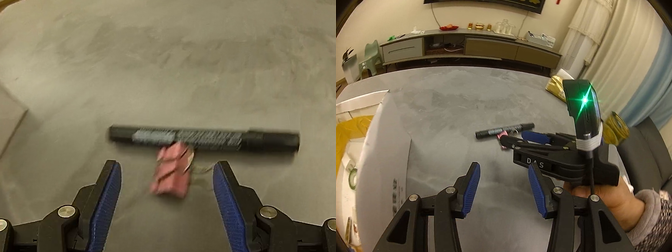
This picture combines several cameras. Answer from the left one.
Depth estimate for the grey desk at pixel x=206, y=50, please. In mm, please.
215 mm
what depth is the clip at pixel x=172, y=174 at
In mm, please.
142 mm
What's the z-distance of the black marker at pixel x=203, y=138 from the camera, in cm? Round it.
15 cm
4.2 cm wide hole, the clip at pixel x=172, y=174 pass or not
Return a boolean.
true
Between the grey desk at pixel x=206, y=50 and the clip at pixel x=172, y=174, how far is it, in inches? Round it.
5 in
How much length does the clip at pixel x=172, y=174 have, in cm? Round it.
3 cm
